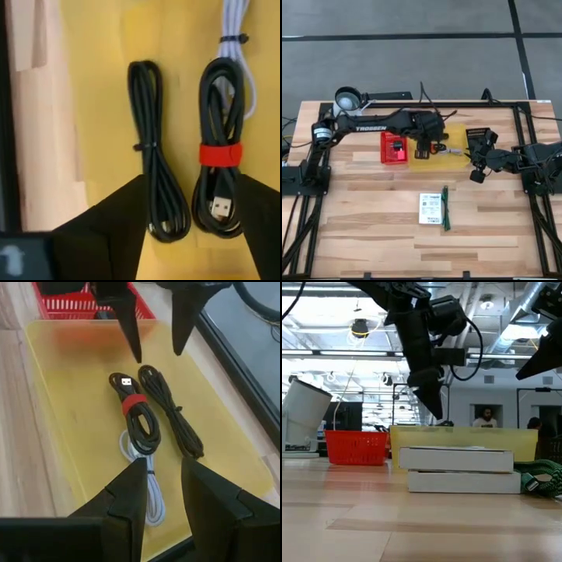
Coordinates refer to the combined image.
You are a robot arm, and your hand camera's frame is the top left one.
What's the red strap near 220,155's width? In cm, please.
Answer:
about 1.4 cm
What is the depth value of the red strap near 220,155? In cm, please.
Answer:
about 15.8 cm
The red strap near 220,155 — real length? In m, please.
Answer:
about 0.028 m
